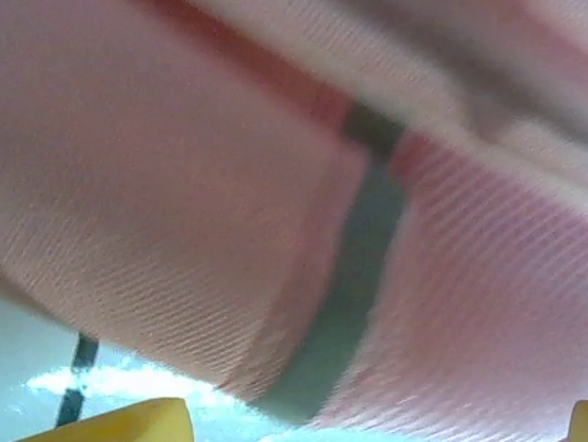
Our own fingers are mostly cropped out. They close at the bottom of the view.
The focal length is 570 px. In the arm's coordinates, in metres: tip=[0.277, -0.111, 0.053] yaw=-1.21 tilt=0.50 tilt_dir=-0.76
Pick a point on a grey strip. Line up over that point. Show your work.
Grey strip: pixel (343, 289)
Spot straight below the gripper: (378, 428)
Error right in the picture ~ -0.005 m
Error up in the picture ~ 0.026 m
Picture right, in the arm's axes = (cos(yaw), sin(yaw)) = (cos(-1.21), sin(-1.21)) = (0.353, -0.936)
Picture up, in the arm's axes = (-sin(yaw), cos(yaw)) = (0.936, 0.353)
Move = error right * picture right + error up * picture up = -0.005 * (0.353, -0.936) + 0.026 * (0.936, 0.353) = (0.023, 0.014) m
Goal = tip + move = (0.277, -0.111) + (0.023, 0.014) = (0.300, -0.097) m
Length of the move = sqrt(0.023**2 + 0.014**2) = 0.027 m
Lined up to begin with (within 0.02 m)? 0.027 >= 0.02, so no
